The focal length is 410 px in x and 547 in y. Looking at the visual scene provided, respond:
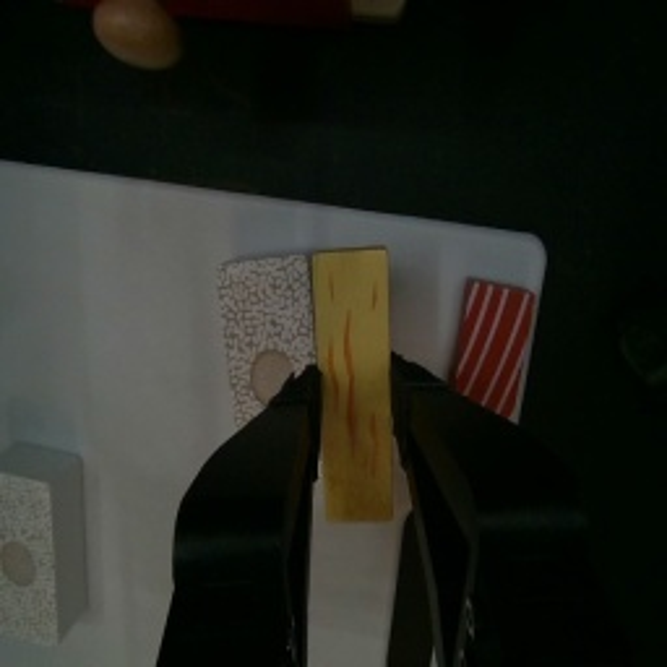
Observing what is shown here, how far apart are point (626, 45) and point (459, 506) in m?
0.144

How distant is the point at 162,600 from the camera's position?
21.4 centimetres

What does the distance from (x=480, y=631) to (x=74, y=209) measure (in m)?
0.196

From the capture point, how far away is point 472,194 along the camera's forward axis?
159 mm

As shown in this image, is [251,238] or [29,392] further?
[29,392]

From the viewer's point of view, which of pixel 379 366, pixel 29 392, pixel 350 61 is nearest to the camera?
pixel 379 366

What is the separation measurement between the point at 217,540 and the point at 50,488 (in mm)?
162

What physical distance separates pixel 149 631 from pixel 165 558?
1.49 inches

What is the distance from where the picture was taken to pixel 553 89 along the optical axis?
150 mm

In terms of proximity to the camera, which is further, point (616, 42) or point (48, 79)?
point (48, 79)

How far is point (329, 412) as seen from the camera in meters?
0.140

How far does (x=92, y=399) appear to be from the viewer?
0.196 m

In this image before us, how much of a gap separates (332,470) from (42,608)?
0.165 meters

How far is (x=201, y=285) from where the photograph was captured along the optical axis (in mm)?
178

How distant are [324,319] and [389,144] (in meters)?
0.063

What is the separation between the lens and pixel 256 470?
3.23 inches

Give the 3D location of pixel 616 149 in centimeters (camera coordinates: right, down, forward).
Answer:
(10.4, -5.1, 15.0)

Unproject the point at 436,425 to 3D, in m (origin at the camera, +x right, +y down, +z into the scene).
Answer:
(0.024, 0.017, 0.096)

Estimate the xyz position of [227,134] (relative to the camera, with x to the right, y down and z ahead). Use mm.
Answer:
(-44, -61, 168)

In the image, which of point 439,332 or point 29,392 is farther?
point 29,392

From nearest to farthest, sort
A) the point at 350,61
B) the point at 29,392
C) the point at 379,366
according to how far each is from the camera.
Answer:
the point at 379,366, the point at 350,61, the point at 29,392

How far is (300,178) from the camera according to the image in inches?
6.57

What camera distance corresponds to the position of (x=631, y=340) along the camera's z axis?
0.162m
